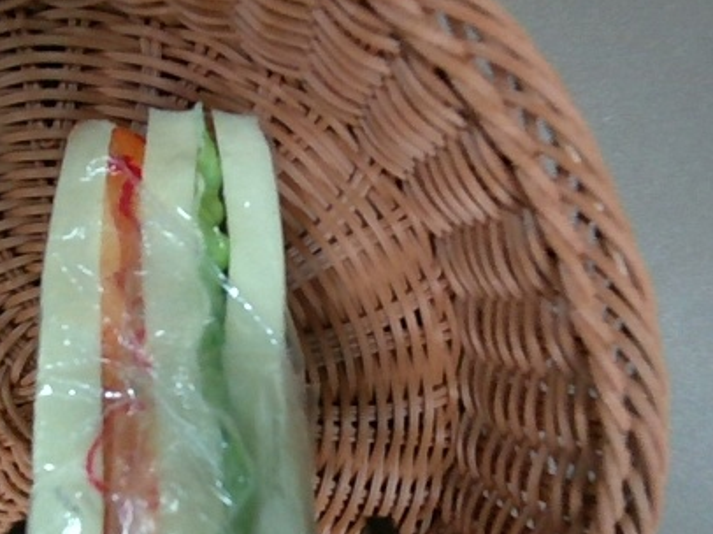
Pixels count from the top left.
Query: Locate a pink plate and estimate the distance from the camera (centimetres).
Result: Not in view
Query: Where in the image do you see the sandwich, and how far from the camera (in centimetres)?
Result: (169,418), 12.1 cm
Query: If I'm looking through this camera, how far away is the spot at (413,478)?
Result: ~20.2 cm
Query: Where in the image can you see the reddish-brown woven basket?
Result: (469,192)
